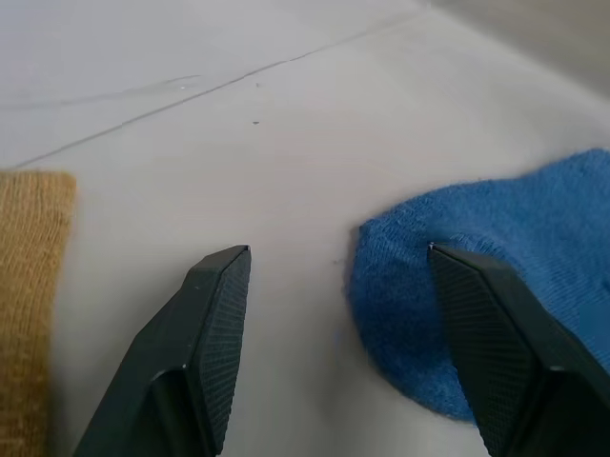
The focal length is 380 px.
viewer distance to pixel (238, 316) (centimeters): 8.3
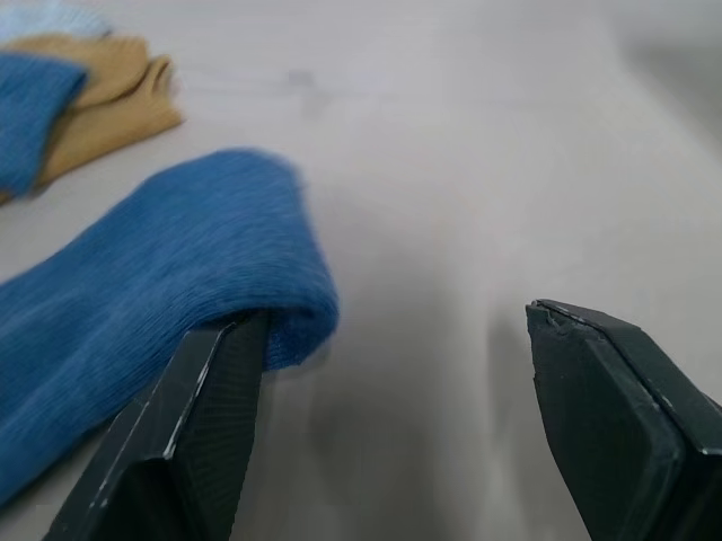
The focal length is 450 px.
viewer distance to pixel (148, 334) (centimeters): 8.6
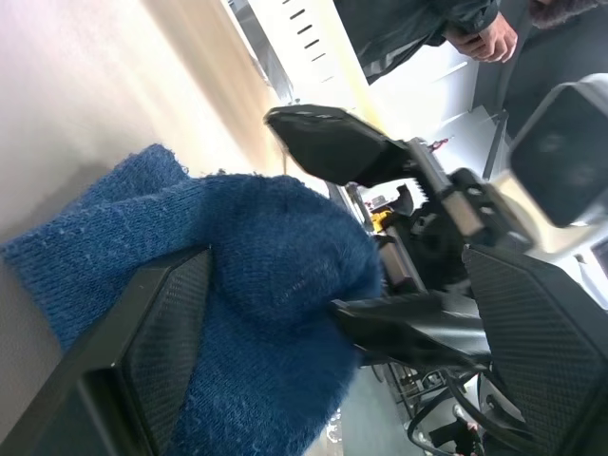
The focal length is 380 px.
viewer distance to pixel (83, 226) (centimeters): 7.6
